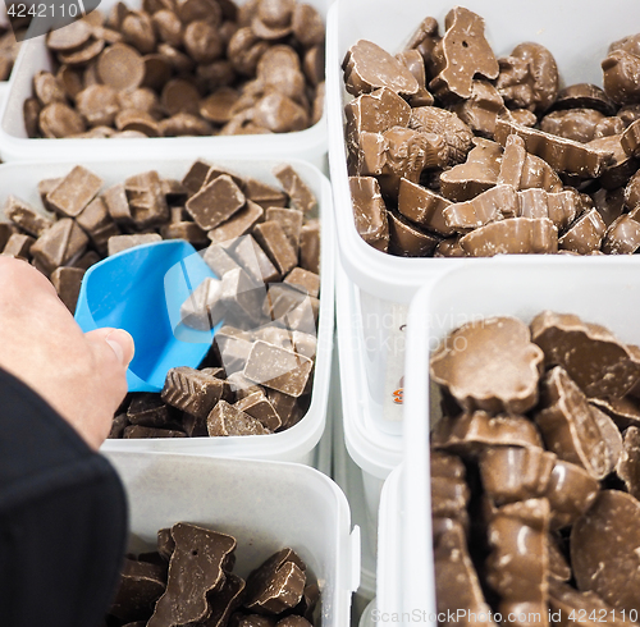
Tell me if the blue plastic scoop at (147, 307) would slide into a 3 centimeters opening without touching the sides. No.
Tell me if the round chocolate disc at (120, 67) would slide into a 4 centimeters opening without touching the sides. Yes.
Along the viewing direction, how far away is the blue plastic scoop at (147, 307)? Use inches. 18.2 inches.
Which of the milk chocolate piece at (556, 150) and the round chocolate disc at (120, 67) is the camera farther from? The round chocolate disc.
